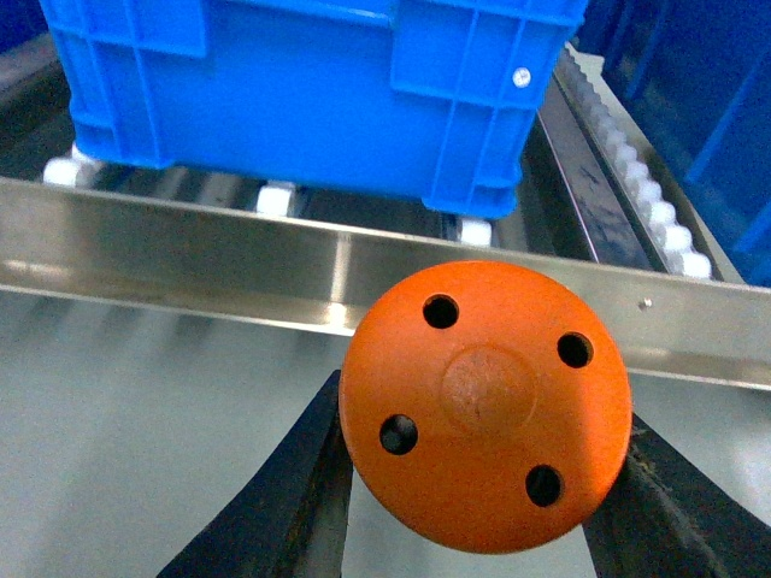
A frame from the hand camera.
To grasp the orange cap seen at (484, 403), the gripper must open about 4.4cm.
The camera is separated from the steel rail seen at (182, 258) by 29.2cm.
